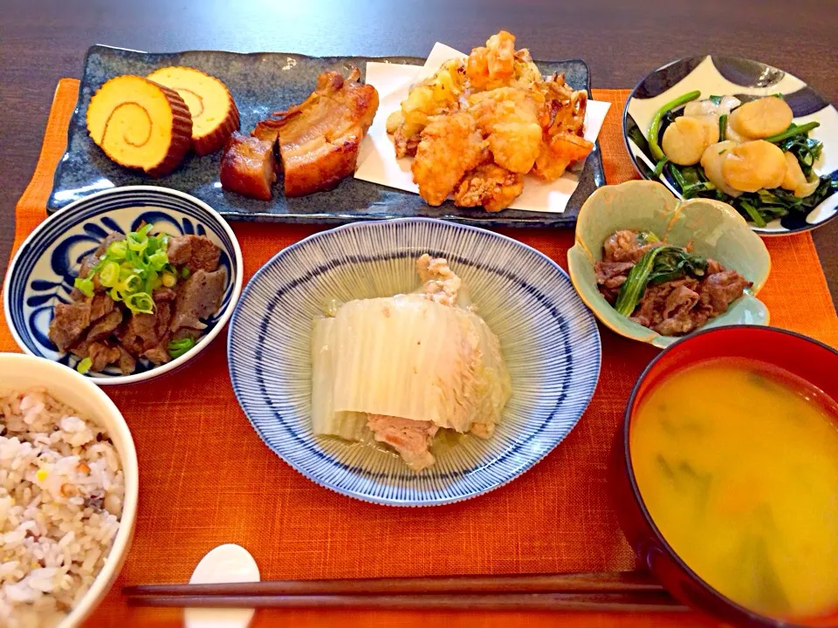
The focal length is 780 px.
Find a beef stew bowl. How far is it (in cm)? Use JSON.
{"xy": [124, 283], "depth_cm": 35.8}
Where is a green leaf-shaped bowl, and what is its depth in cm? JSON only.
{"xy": [672, 229], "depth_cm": 40.2}
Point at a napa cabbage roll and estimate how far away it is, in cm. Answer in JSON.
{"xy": [408, 368], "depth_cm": 34.8}
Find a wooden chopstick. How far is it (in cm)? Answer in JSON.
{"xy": [429, 601], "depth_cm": 29.8}
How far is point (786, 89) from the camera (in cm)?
47.9
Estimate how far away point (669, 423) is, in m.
0.303
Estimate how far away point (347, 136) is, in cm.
44.1
